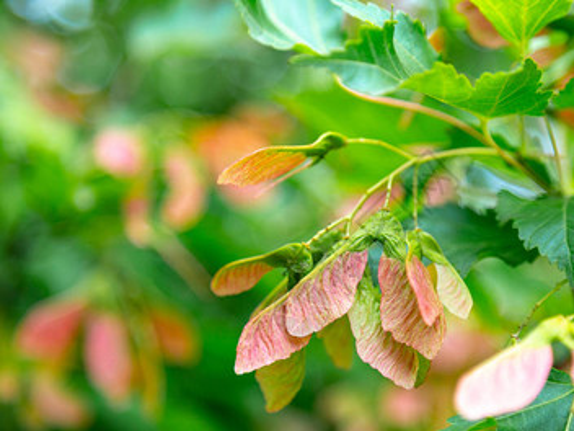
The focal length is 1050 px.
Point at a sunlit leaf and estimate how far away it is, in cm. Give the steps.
Pixel: (485, 90)
Opposite edges: (403, 84), (550, 95)
Apparent size = sqrt((550 - 403)**2 + (95 - 84)**2) = 147 px
Physical size ~ 3.2 cm
Depth = focal length * physical size / apparent size = 1050 * 3.2 / 147 = 22.9 cm
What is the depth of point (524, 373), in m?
0.182
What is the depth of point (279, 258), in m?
0.221
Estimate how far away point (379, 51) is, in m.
0.242
